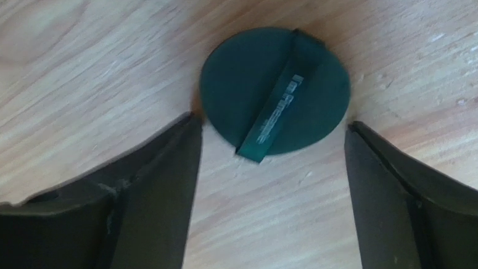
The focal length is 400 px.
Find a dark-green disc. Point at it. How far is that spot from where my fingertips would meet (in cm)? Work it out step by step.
Where the fingertips would meet: at (272, 130), depth ≈ 14.9 cm
Dark-green disc: at (275, 81), depth ≈ 13.2 cm
Forward = object depth − fingertip depth = 13.2 − 14.9 = -1.7 cm
Right of the fingertips ≈ 0.1 cm
Down from the fingertips ≈ -1.8 cm
Distance = √(forward² + right² + down²) = √((-1.7)² + 0.1² + (-1.8)²) = 2.5 cm
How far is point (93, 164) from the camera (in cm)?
16.4
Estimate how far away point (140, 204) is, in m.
0.085
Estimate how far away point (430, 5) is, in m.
0.125
